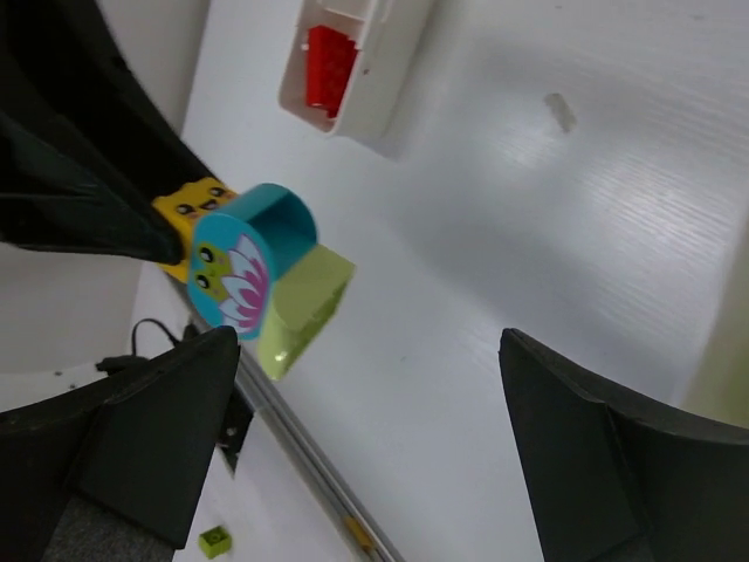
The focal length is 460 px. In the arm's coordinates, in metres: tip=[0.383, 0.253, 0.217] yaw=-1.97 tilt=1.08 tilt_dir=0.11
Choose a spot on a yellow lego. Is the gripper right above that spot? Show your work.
Yellow lego: pixel (199, 198)
Spot straight below the gripper: (586, 309)
Offset right in the image ≈ -0.077 m
Offset up in the image ≈ 0.052 m
Image right, in the arm's axes = (cos(yaw), sin(yaw)) = (cos(-1.97), sin(-1.97)) = (-0.389, -0.921)
Image up, in the arm's axes = (-sin(yaw), cos(yaw)) = (0.921, -0.389)
Move = offset right * image right + offset up * image up = -0.077 * (-0.389, -0.921) + 0.052 * (0.921, -0.389) = (0.078, 0.051) m
Target = tip + move = (0.383, 0.253) + (0.078, 0.051) = (0.461, 0.304) m
Distance to move = sqrt(0.078^2 + 0.051^2) = 0.093 m
Lined up (within 0.02 m)? 0.093 >= 0.02, so no
